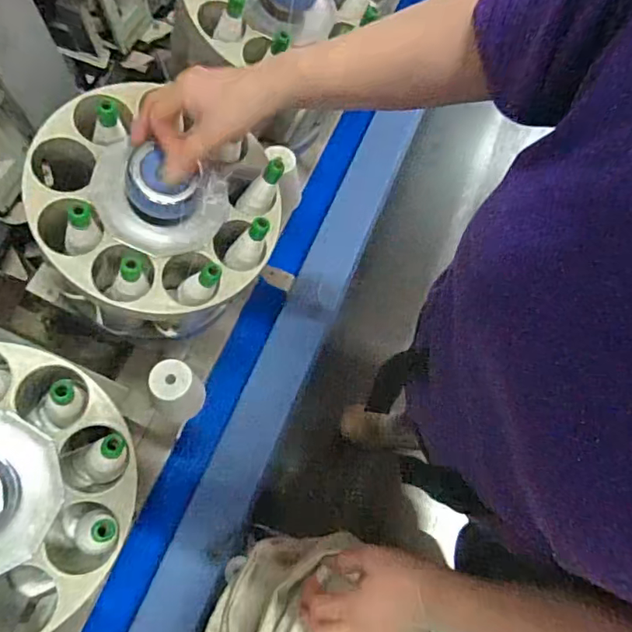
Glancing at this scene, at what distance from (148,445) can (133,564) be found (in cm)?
21.1

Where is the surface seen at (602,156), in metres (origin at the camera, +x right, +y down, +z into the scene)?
(0.245, -0.136, 0.442)

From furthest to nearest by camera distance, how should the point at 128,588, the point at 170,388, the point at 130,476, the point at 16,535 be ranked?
the point at 128,588
the point at 170,388
the point at 130,476
the point at 16,535

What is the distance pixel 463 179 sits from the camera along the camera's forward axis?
1485mm

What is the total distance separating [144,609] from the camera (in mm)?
869

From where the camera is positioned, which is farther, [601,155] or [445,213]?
[445,213]

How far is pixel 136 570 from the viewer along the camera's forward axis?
908 millimetres

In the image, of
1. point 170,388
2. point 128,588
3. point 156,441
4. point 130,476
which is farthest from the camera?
point 156,441

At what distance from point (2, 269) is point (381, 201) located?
100.3 centimetres

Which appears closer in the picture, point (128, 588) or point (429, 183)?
point (128, 588)

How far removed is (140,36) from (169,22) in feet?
0.180

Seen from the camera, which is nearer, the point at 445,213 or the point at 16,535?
the point at 16,535

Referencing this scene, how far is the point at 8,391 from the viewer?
0.452 metres

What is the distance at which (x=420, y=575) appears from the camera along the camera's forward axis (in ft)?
1.468

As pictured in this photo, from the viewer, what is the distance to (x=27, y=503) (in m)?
0.430

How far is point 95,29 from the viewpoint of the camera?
0.774 metres

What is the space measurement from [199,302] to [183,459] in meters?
0.576

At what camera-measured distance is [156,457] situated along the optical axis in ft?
3.385

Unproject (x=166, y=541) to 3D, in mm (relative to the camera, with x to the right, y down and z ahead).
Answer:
(-262, 396, 916)

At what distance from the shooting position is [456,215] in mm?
1528

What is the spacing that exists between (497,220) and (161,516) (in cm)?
80.3

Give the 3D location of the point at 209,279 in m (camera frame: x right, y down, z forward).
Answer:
(-0.103, -0.036, 0.505)

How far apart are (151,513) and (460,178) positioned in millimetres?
1168
